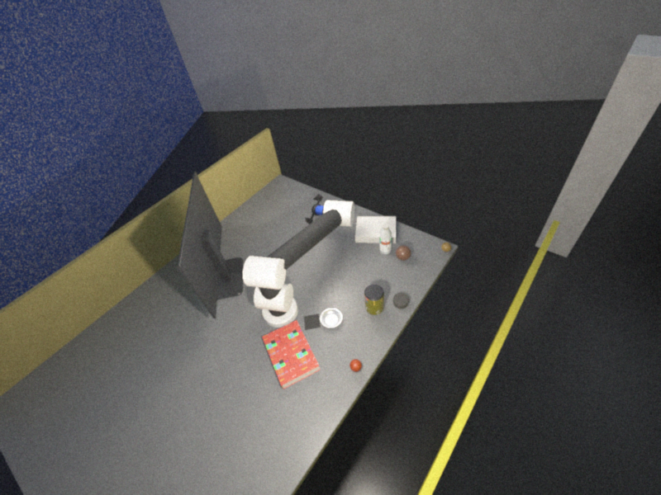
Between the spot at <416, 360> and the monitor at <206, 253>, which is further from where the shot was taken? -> Of the monitor at <206, 253> and the spot at <416, 360>, the one sitting further away is the spot at <416, 360>.
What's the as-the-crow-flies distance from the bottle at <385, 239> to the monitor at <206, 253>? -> The 3D distance between the bottle at <385, 239> and the monitor at <206, 253> comes to 0.74 meters.
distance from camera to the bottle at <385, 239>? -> The estimated depth of the bottle at <385, 239> from the camera is 1.50 meters.
